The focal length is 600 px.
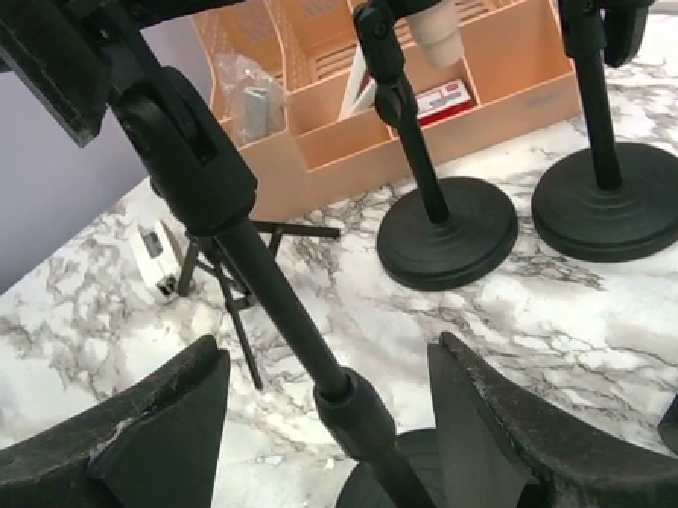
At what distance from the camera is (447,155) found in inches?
21.14

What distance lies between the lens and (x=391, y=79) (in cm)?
37.2

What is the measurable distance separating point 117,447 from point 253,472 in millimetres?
332

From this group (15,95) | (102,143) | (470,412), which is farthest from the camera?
(102,143)

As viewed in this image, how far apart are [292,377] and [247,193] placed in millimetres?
294

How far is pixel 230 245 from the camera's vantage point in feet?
0.544

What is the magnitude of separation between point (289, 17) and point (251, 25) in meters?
0.049

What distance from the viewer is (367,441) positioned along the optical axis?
0.232 metres

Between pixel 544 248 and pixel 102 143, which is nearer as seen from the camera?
pixel 544 248

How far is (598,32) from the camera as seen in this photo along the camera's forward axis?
341mm

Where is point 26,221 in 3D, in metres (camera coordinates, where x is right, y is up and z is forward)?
(-0.374, 0.039, 0.717)

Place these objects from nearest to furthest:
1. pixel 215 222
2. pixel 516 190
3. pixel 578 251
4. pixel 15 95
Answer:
pixel 215 222 → pixel 578 251 → pixel 516 190 → pixel 15 95

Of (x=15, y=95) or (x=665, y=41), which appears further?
(x=15, y=95)

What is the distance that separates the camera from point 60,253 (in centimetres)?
69.4

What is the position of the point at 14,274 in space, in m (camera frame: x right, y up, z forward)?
(-0.397, -0.025, 0.731)

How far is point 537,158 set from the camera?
501 mm

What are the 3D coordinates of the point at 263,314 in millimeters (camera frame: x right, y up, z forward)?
(-62, -50, 492)

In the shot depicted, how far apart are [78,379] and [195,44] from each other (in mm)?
458

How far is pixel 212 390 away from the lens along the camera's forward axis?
0.427ft

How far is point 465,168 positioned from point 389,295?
0.148m

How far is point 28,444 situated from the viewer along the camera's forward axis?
8.3 cm

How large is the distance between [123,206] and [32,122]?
135 millimetres

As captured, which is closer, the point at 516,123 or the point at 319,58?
the point at 516,123
